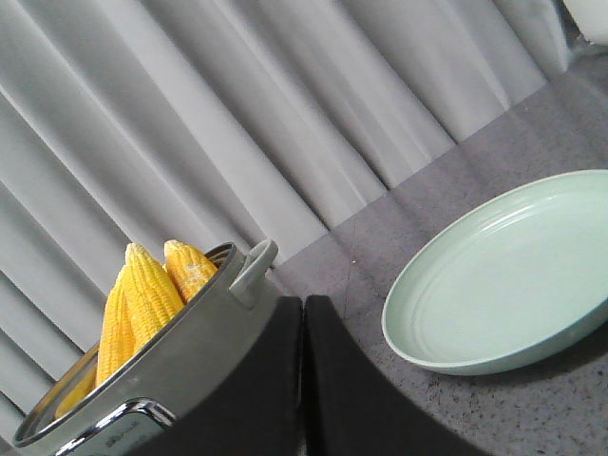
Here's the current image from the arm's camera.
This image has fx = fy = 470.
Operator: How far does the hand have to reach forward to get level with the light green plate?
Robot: 0.192 meters.
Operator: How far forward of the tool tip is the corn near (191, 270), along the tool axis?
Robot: 0.313 meters.
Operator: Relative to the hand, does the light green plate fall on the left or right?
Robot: Right.
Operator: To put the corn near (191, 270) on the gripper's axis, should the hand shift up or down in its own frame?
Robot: Down.
